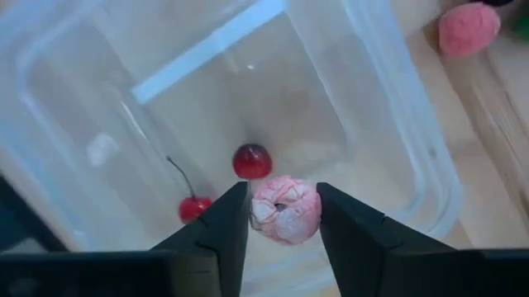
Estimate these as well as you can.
- Which horizontal direction in the frame leads the tupperware @ (397, 124) to the pink berry @ (285, 209)?
- Left.
- The pink berry @ (285, 209) is the goal; which way does the tupperware @ (397, 124) move relative to the camera: farther or closer?
- Closer.
- Considering only the image's vertical axis, to reach the pink berry @ (285, 209), which way does the tupperware @ (397, 124) need to move?
- Down.
